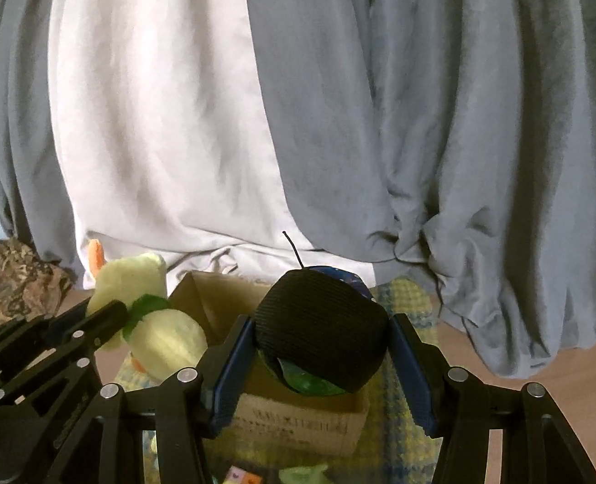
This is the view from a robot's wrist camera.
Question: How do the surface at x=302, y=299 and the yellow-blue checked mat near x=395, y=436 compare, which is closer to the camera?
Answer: The surface at x=302, y=299

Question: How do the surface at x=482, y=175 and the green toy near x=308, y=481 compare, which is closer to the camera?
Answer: The green toy near x=308, y=481

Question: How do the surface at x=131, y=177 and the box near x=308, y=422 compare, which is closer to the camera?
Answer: The box near x=308, y=422

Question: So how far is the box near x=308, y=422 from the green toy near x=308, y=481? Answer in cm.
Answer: About 9.7 cm

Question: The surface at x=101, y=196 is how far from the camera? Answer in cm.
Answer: About 36.4 cm

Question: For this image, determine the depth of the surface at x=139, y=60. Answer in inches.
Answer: About 12.5 in

